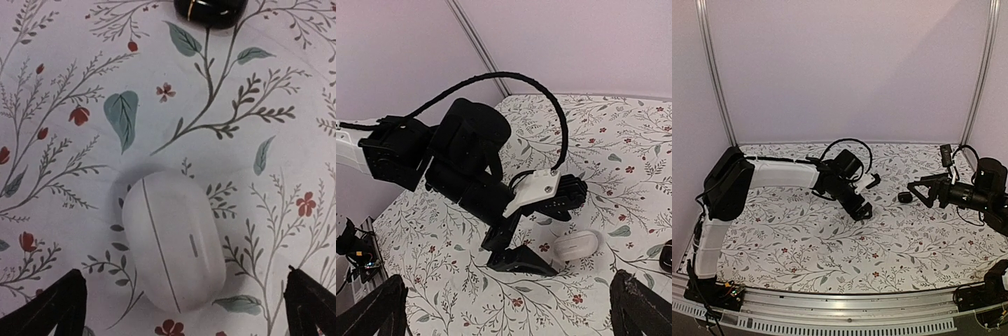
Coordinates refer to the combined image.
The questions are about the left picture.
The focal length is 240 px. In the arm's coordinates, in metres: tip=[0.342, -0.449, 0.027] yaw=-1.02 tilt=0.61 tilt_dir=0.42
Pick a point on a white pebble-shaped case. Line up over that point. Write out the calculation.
White pebble-shaped case: at (173, 241)
Going straight down, the gripper lands at: (186, 285)
Gap right in the picture ≈ -0.005 m
Gap up in the picture ≈ 0.020 m
Picture right, in the arm's axes = (cos(yaw), sin(yaw)) = (cos(-1.02), sin(-1.02)) = (0.523, -0.852)
Picture up, in the arm's axes = (-sin(yaw), cos(yaw)) = (0.852, 0.523)
Move = gap right × picture right + gap up × picture up = -0.005 × (0.523, -0.852) + 0.020 × (0.852, 0.523) = (0.014, 0.015) m
Goal = tip + move = (0.342, -0.449) + (0.014, 0.015) = (0.356, -0.434) m
Distance to move = √(0.014² + 0.015²) = 0.021 m
Lined up before the move (within 0.02 m)? 0.021 ≥ 0.02, so no
